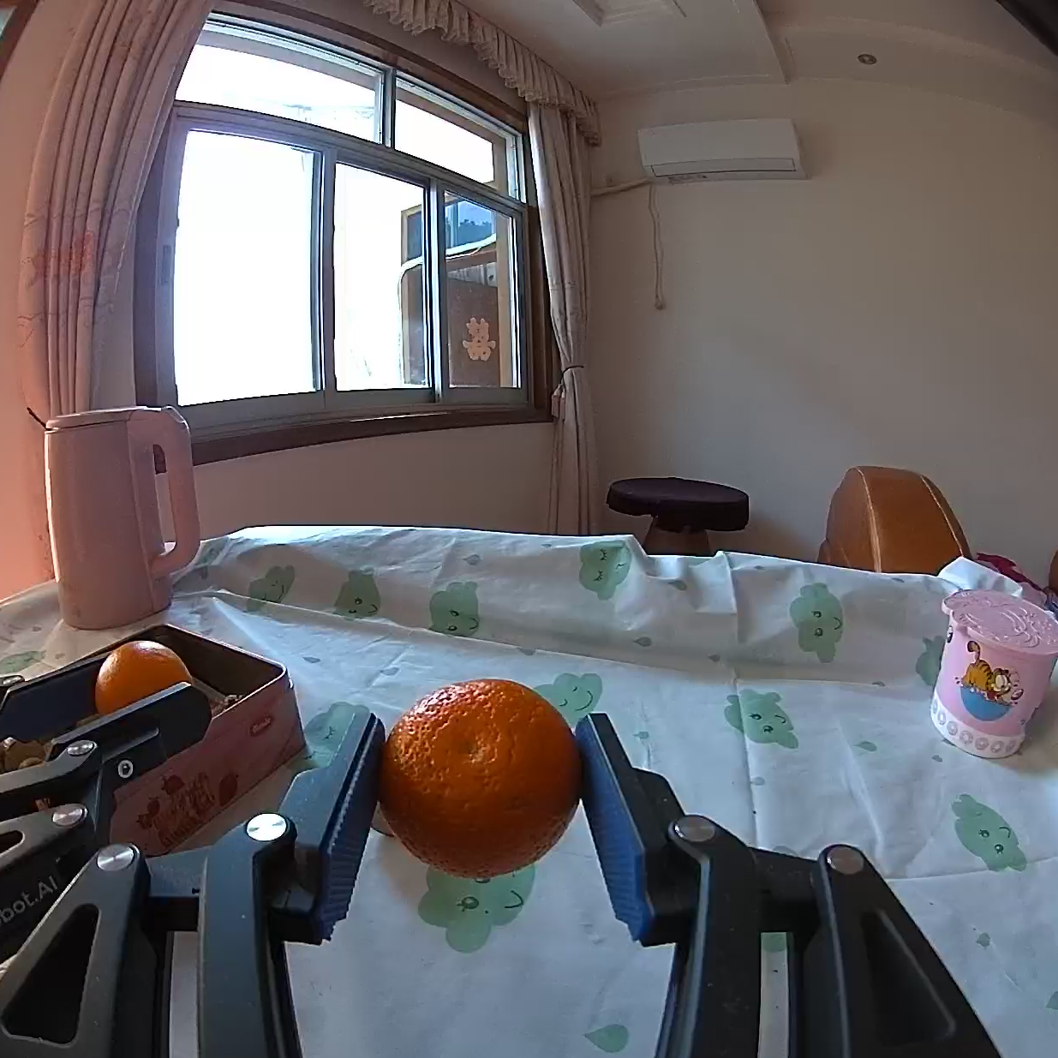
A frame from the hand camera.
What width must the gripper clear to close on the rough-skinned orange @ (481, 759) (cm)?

4.2 cm

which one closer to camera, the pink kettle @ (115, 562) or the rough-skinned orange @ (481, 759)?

the rough-skinned orange

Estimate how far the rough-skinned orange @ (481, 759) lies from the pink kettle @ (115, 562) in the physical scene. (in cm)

49.2 cm

